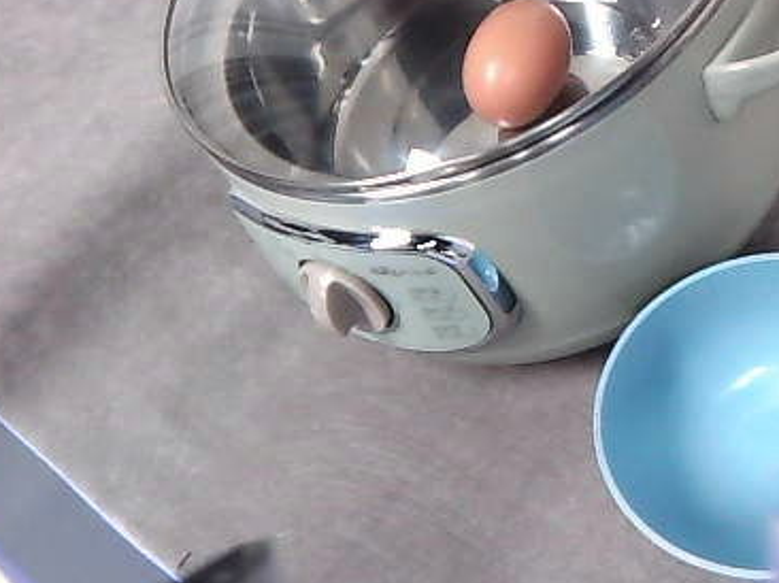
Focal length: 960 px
Going by the photo, to move the lid to where the brown egg is, would you go right or left?
1. right
2. left
1

Will the fingertips go beyond the brown egg if the gripper is pushed forward 10 cm?
1. No
2. Yes
1

Considering only vertical motion in the image, which direction moves the gripper toward the brown egg?
1. up
2. down
1

